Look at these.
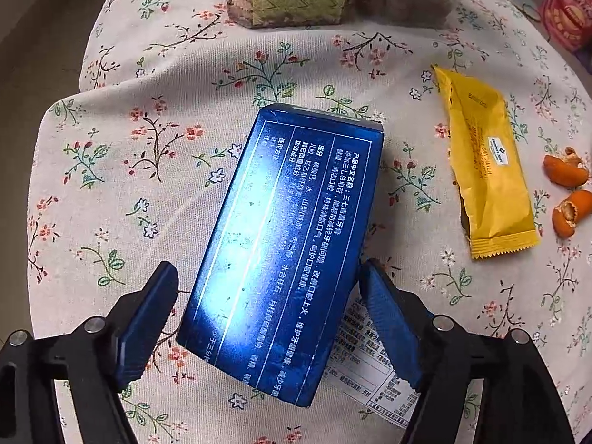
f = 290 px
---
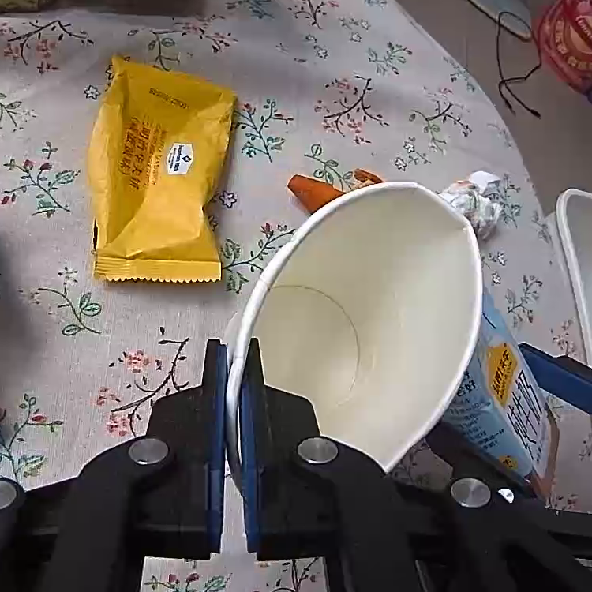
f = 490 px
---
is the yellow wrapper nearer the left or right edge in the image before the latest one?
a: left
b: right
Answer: b
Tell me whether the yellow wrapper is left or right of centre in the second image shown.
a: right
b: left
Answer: b
